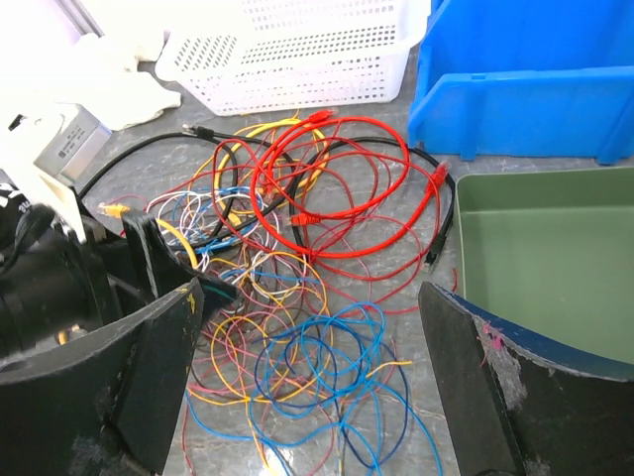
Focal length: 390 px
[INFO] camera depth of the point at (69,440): 70 millimetres.
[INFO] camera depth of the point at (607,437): 57 millimetres.
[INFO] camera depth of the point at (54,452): 66 millimetres.
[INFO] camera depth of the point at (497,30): 440 millimetres.
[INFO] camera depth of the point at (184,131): 578 millimetres.
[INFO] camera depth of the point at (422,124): 413 millimetres.
